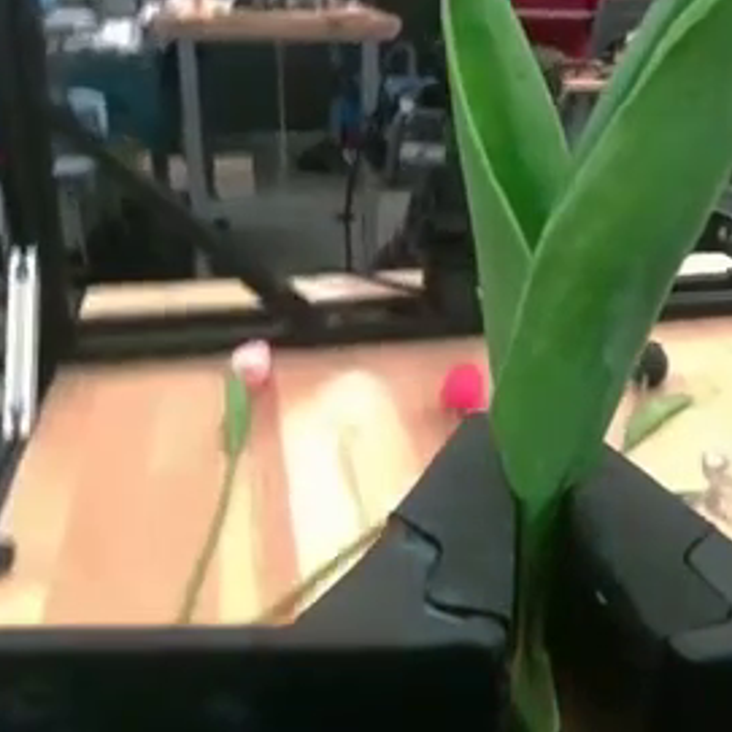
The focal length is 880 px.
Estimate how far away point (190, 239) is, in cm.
74.2
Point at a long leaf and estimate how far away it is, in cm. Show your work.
Location: (652, 176)
Opposite edges: (605, 137), (716, 194)
Span in the image = √((716 - 605)² + (194 - 137)²) = 125 px
Real span ≈ 1.2 cm
Distance = focal length × real span / span in the image = 880 × 1.2 / 125 = 8.4 cm
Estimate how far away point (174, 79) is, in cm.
279.0
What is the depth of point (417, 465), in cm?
62.4
